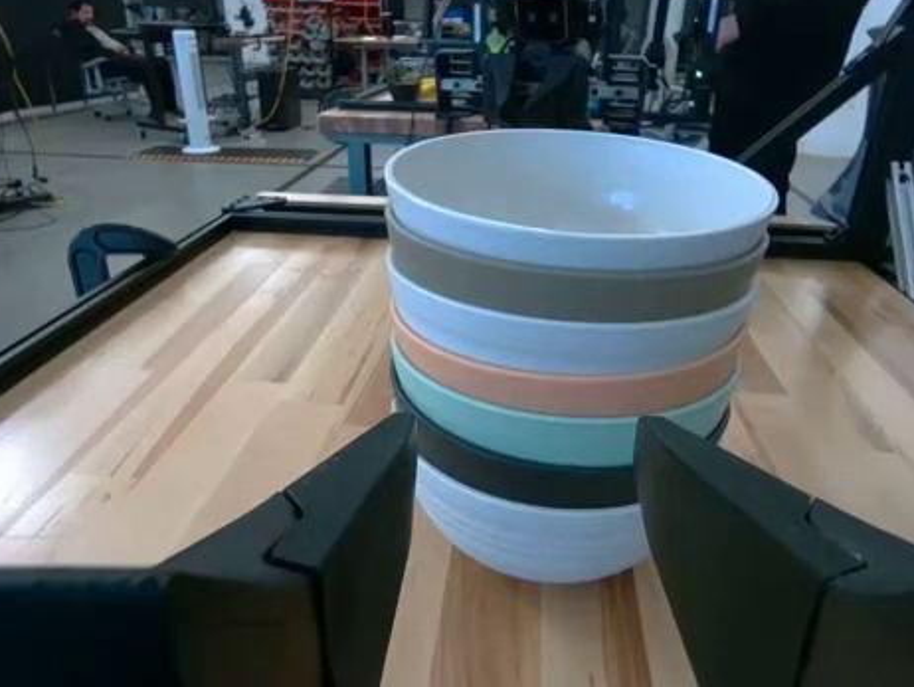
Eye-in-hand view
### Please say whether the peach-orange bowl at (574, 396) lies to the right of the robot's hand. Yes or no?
yes

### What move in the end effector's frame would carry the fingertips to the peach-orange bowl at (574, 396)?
right 2.0 centimeters, down 3.3 centimeters, forward 9.0 centimeters

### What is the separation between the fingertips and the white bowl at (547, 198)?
23.4 centimeters

